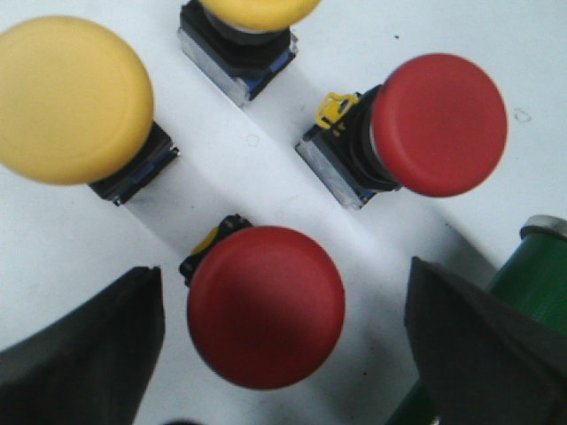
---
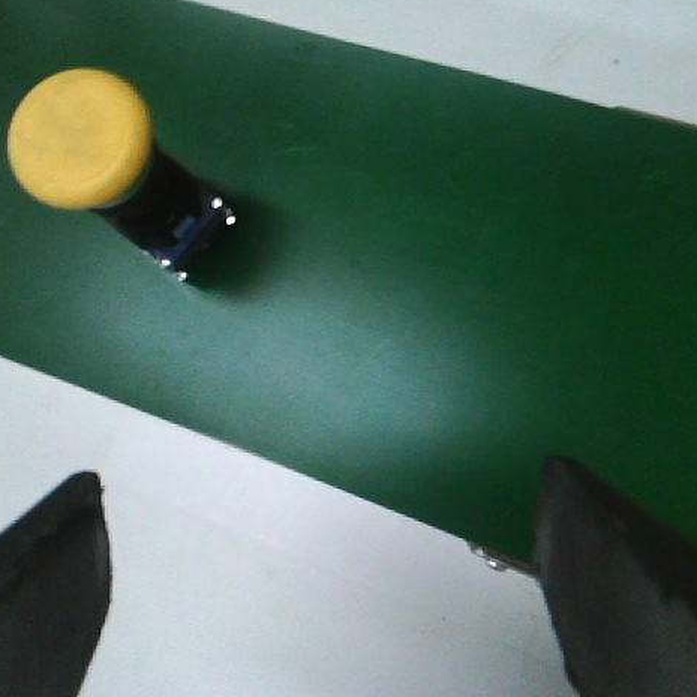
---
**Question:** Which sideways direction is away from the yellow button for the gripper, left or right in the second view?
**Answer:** right

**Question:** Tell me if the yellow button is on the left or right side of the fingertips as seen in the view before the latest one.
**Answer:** left

